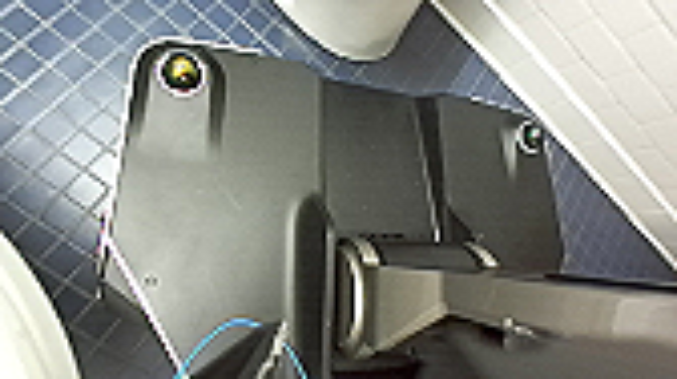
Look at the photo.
dist pixel (x=437, y=143) to the white ceramic curve at (x=348, y=26): 0.34 m
dist pixel (x=417, y=312) to pixel (x=219, y=328): 0.21 m
dist pixel (x=143, y=207) to pixel (x=517, y=251): 0.53 m
dist pixel (x=86, y=292) to pixel (x=22, y=66): 0.41 m
measured depth of the white ceramic curve at (x=348, y=26): 0.73 m
larger camera distance pixel (x=143, y=207) or pixel (x=86, y=292): Pixel (x=86, y=292)
camera distance difference pixel (x=22, y=66) vs pixel (x=417, y=312): 0.33 m
nearest pick (pixel (x=219, y=328), pixel (x=437, y=143)): Pixel (x=219, y=328)
